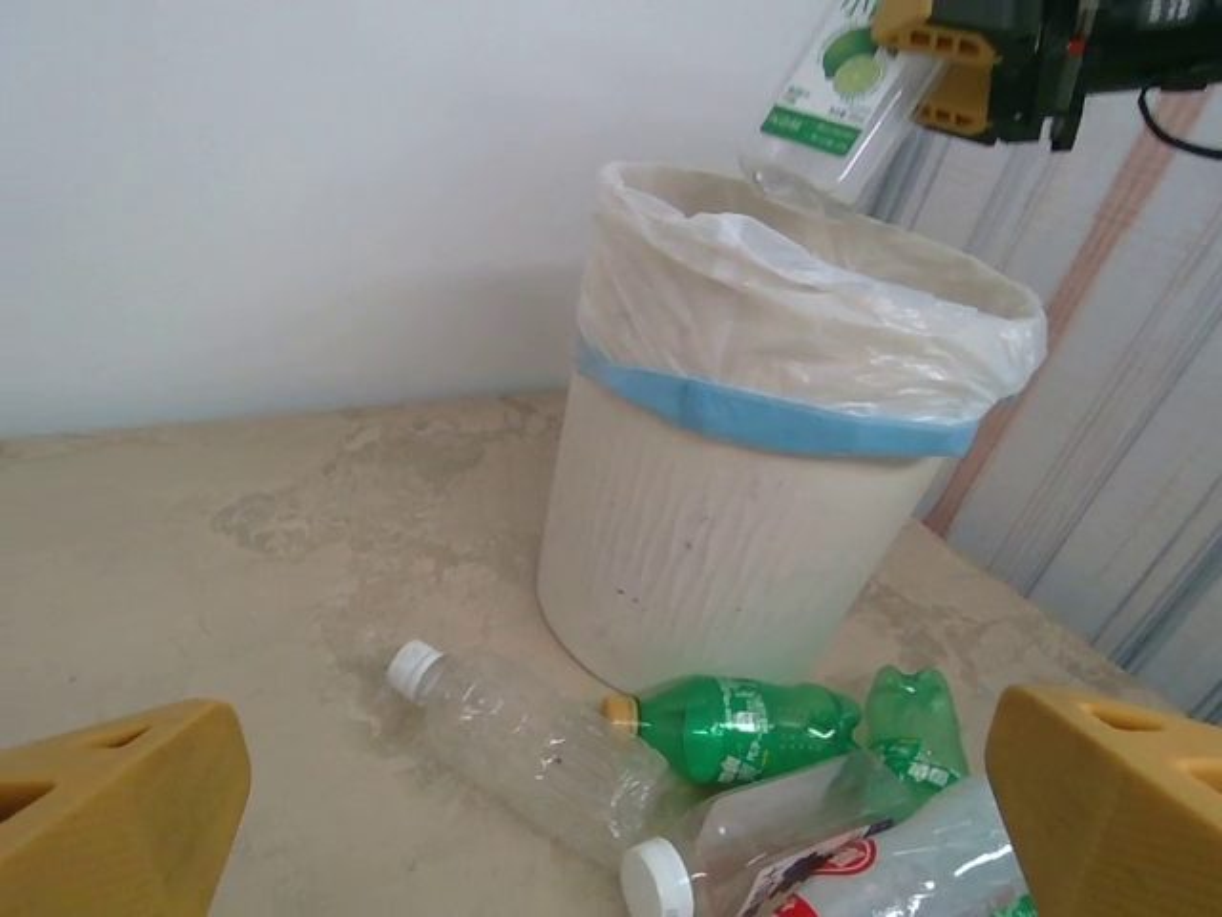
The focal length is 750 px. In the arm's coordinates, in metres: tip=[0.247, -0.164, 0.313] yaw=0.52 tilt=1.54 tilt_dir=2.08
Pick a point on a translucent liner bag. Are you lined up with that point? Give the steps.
Translucent liner bag: pixel (802, 323)
Going straight down, the gripper lands: below the image
Error right in the image ≈ 0.092 m
Error up in the image ≈ 0.253 m
Image right, in the arm's axes = (cos(yaw), sin(yaw)) = (cos(0.52), sin(0.52)) = (0.868, 0.497)
Image up, in the arm's axes = (-sin(yaw), cos(yaw)) = (-0.497, 0.868)
Move = error right × image right + error up × image up = 0.092 × (0.868, 0.497) + 0.253 × (-0.497, 0.868) = (-0.046, 0.265) m
New position = tip + move = (0.247, -0.164) + (-0.046, 0.265) = (0.201, 0.101) m
Length of the move = √((-0.046)² + 0.265²) = 0.269 m
Lined up (within 0.02 m)? 0.269 ≥ 0.02, so no
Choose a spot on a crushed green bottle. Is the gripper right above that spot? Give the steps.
Crushed green bottle: pixel (915, 726)
Going straight down, the gripper lands: below the image
Error right in the image ≈ 0.256 m
Error up in the image ≈ 0.259 m
Image right, in the arm's axes = (cos(yaw), sin(yaw)) = (cos(0.52), sin(0.52)) = (0.868, 0.497)
Image up, in the arm's axes = (-sin(yaw), cos(yaw)) = (-0.497, 0.868)
Move = error right × image right + error up × image up = 0.256 × (0.868, 0.497) + 0.259 × (-0.497, 0.868) = (0.093, 0.352) m
New position = tip + move = (0.247, -0.164) + (0.093, 0.352) = (0.340, 0.188) m
Length of the move = √(0.093² + 0.352²) = 0.364 m
Lined up (within 0.02 m)? 0.364 ≥ 0.02, so no
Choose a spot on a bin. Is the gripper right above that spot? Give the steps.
Bin: pixel (764, 554)
Going straight down, the gripper lands: below the image
Error right in the image ≈ 0.126 m
Error up in the image ≈ 0.270 m
Image right, in the arm's axes = (cos(yaw), sin(yaw)) = (cos(0.52), sin(0.52)) = (0.868, 0.497)
Image up, in the arm's axes = (-sin(yaw), cos(yaw)) = (-0.497, 0.868)
Move = error right × image right + error up × image up = 0.126 × (0.868, 0.497) + 0.270 × (-0.497, 0.868) = (-0.025, 0.297) m
New position = tip + move = (0.247, -0.164) + (-0.025, 0.297) = (0.222, 0.133) m
Length of the move = √((-0.025)² + 0.297²) = 0.298 m
Lined up (within 0.02 m)? 0.298 ≥ 0.02, so no
